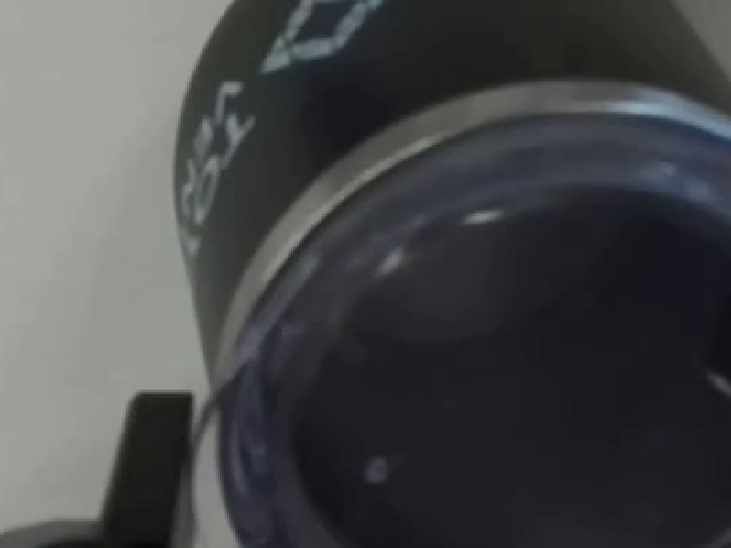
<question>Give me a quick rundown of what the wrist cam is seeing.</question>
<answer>A dark cylindrical container, like a tumbler, fills most of the frame, with a shiny round top facing the camera and pale lettering on its side. It's against a plain light grey background. A blurry black and grey part, probably the gripper, shows at the lower left.</answer>
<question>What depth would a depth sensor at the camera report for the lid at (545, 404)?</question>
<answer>I'd estimate 16.4 cm.</answer>
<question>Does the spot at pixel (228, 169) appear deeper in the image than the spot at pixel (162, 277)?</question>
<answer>No.</answer>
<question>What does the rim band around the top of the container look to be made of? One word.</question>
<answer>Metal</answer>
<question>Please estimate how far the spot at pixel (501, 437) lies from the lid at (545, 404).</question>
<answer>Approximately 0.7 cm.</answer>
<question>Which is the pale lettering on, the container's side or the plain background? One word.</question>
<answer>Side</answer>
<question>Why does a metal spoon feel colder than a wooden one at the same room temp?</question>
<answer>Metal conducts heat away from your hand faster than wood does.</answer>
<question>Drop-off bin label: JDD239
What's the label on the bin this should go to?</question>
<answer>The drop-off bin label is JDD239.</answer>
